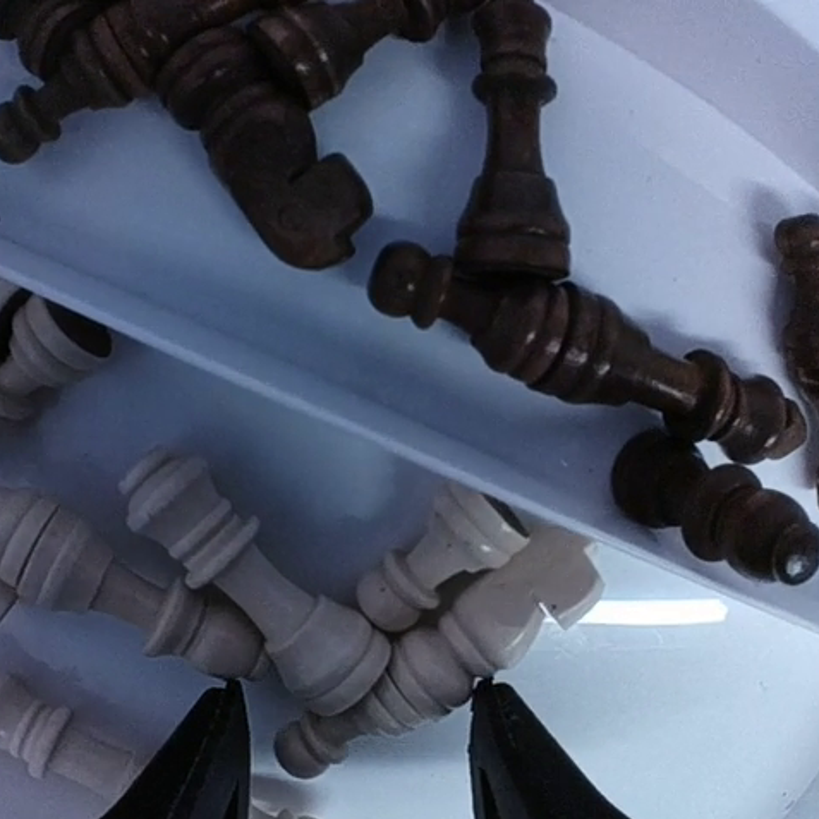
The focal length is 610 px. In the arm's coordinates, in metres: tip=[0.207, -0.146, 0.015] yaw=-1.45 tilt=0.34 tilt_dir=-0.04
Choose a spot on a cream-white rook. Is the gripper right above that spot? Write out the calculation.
Cream-white rook: at (327, 651)
Spot straight below the gripper: (357, 712)
Gap right in the image ~ -0.004 m
Gap up in the image ~ 0.016 m
Image right, in the arm's axes = (cos(yaw), sin(yaw)) = (cos(-1.45), sin(-1.45)) = (0.121, -0.993)
Image up, in the arm's axes = (-sin(yaw), cos(yaw)) = (0.993, 0.121)
Move = gap right * image right + gap up * image up = -0.004 * (0.121, -0.993) + 0.016 * (0.993, 0.121) = (0.015, 0.006) m
Goal = tip + move = (0.207, -0.146) + (0.015, 0.006) = (0.222, -0.140) m
Length of the move = sqrt(0.015**2 + 0.006**2) = 0.016 m
Lined up (within 0.02 m)? 0.016 < 0.02, so yes
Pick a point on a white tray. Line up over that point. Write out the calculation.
White tray: at (704, 121)
Spot straight below the gripper: (357, 712)
Gap right in the image ~ 0.068 m
Gap up in the image ~ 0.103 m
Image right, in the arm's axes = (cos(yaw), sin(yaw)) = (cos(-1.45), sin(-1.45)) = (0.121, -0.993)
Image up, in the arm's axes = (-sin(yaw), cos(yaw)) = (0.993, 0.121)
Move = gap right * image right + gap up * image up = 0.068 * (0.121, -0.993) + 0.103 * (0.993, 0.121) = (0.111, -0.055) m
Goal = tip + move = (0.207, -0.146) + (0.111, -0.055) = (0.318, -0.201) m
Length of the move = sqrt(0.111**2 + (-0.055)**2) = 0.124 m
Lined up before moving (within 0.02 m)? 0.124 >= 0.02, so no
